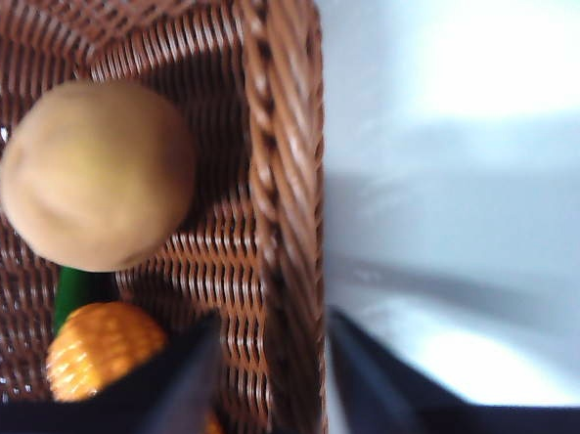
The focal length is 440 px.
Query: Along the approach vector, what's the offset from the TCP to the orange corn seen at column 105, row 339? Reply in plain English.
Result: Measured along the approach axis, the fingertips are short of the orange corn seen at column 105, row 339 by 32 mm.
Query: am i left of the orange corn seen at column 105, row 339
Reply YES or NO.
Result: NO
